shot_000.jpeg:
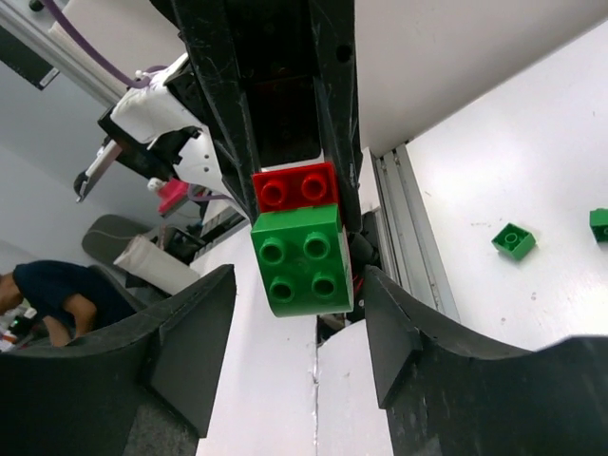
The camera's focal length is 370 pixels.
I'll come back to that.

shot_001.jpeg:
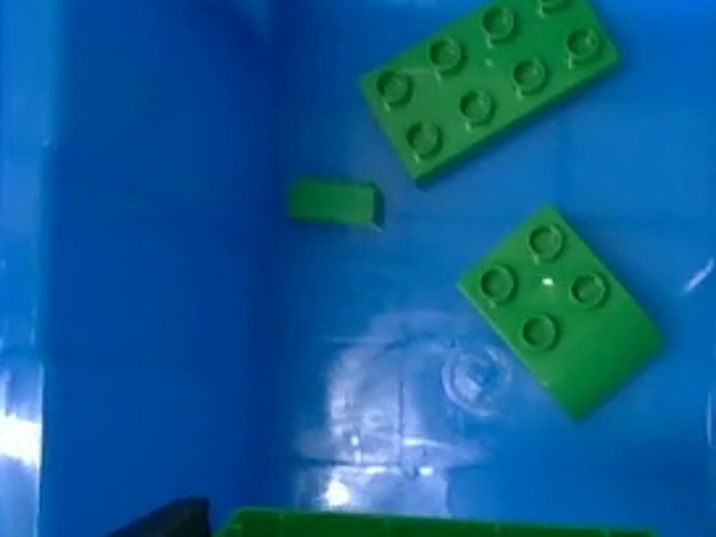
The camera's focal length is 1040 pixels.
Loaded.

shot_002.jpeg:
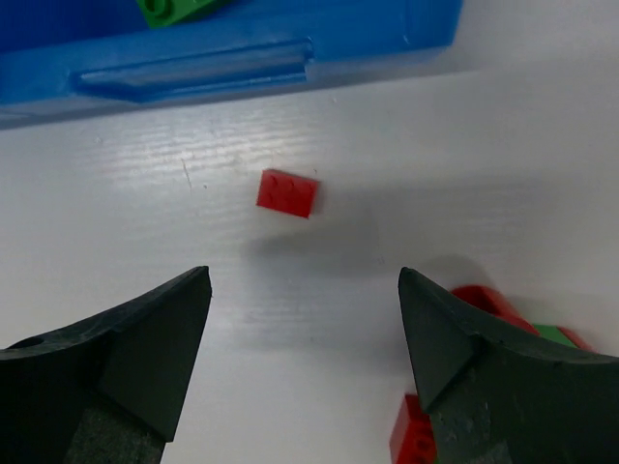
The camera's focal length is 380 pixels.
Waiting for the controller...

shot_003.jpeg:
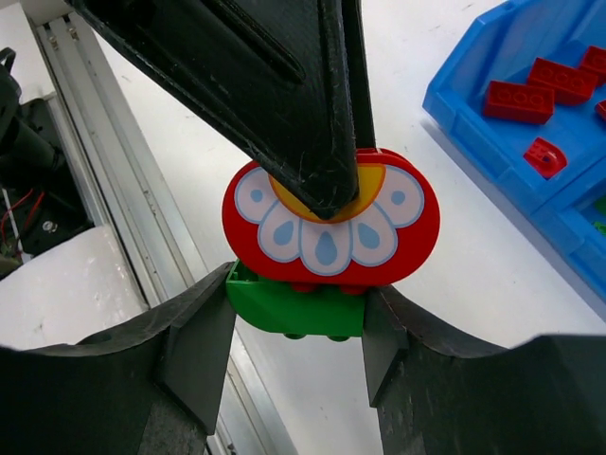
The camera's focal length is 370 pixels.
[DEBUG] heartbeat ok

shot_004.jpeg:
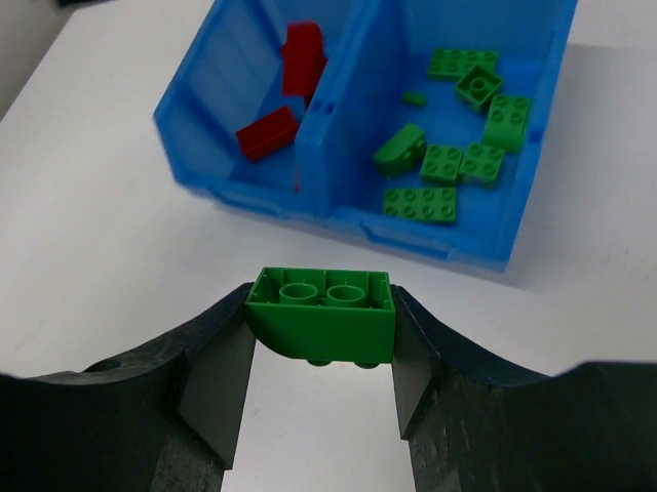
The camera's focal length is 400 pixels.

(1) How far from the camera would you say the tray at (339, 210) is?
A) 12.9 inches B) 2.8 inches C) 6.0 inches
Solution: A) 12.9 inches
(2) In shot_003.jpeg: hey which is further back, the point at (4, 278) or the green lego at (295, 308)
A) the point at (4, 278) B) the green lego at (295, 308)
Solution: A) the point at (4, 278)
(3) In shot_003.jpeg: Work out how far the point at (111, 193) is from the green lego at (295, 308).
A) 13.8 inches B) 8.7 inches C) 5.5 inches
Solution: A) 13.8 inches
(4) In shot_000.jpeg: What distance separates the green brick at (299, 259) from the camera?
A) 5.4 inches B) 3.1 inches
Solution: A) 5.4 inches
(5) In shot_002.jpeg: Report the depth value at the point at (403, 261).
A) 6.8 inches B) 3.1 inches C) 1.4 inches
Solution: A) 6.8 inches
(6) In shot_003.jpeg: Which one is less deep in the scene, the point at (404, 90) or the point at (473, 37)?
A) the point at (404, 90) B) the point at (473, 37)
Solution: B) the point at (473, 37)
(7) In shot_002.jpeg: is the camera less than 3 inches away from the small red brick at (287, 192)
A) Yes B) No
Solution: B) No
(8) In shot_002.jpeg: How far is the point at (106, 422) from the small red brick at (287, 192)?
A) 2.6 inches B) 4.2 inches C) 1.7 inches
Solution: B) 4.2 inches
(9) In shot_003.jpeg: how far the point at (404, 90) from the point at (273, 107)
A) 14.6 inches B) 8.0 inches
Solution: A) 14.6 inches
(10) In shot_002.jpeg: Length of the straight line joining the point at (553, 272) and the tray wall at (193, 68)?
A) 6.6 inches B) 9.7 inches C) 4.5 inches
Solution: A) 6.6 inches
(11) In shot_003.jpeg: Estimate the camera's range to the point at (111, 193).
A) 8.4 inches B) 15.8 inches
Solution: B) 15.8 inches
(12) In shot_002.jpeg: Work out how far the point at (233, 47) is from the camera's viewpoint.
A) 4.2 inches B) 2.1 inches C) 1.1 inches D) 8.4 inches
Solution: A) 4.2 inches
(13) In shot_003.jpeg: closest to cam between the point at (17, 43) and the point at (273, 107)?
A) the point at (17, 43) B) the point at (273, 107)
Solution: B) the point at (273, 107)
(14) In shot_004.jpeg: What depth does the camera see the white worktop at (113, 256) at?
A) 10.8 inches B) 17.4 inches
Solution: B) 17.4 inches
